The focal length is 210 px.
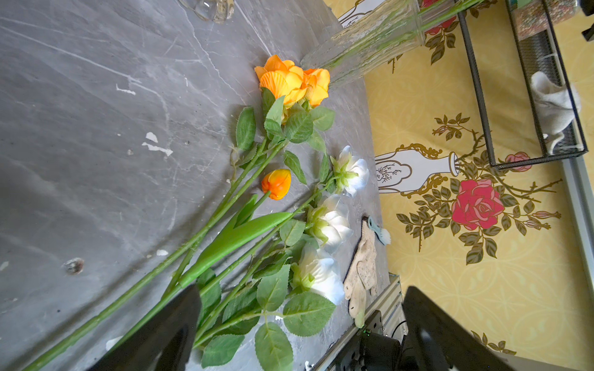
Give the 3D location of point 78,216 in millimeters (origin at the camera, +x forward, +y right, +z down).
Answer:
(142, -152, 24)

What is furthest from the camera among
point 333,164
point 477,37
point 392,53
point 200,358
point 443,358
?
point 477,37

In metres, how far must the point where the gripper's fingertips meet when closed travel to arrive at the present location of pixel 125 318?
0.149

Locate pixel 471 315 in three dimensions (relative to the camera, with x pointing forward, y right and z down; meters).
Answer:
(0.550, 0.458, 0.338)

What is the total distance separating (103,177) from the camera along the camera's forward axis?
155 millimetres

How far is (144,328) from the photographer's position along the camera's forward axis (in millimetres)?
71

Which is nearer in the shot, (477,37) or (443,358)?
(443,358)

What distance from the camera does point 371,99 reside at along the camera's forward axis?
756 mm

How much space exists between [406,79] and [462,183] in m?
0.353

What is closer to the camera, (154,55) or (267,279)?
(154,55)

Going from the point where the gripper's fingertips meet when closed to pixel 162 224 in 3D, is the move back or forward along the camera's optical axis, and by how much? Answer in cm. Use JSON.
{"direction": "forward", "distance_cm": 8.6}

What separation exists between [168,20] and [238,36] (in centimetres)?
9.4

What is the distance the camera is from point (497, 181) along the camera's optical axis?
0.534m

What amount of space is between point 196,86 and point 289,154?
0.427ft

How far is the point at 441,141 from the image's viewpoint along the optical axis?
2.024 feet

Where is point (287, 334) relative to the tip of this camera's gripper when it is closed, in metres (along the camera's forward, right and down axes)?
(0.179, -0.014, 0.141)

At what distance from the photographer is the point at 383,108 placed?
72.8cm

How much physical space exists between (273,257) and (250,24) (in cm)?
31.1

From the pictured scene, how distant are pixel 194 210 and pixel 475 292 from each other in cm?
71.1

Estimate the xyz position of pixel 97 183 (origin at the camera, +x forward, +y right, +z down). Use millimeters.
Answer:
(152, -148, 2)

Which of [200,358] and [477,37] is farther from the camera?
[477,37]

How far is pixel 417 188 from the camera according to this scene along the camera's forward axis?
2.123 ft

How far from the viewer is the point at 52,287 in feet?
0.427

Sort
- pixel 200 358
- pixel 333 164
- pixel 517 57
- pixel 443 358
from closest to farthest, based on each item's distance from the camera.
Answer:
pixel 443 358, pixel 200 358, pixel 333 164, pixel 517 57

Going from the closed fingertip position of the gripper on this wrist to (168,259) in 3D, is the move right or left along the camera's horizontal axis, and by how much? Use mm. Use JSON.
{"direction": "left", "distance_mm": 108}

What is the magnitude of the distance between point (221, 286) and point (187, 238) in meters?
0.060

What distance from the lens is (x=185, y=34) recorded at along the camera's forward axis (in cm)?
22.4
